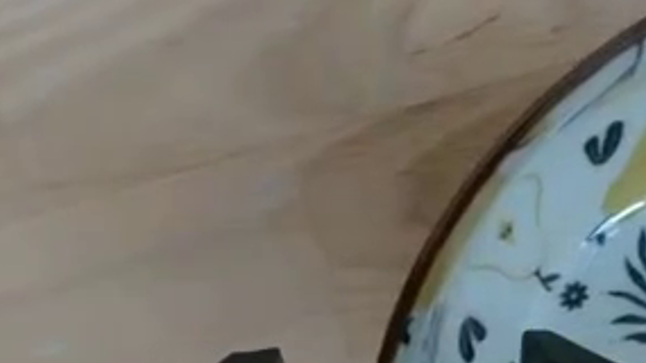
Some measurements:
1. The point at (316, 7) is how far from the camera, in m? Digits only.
0.148
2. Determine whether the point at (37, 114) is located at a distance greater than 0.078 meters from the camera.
yes
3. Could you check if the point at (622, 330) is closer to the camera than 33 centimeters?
yes
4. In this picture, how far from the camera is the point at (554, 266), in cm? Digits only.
12.8
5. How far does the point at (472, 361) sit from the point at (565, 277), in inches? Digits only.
0.9
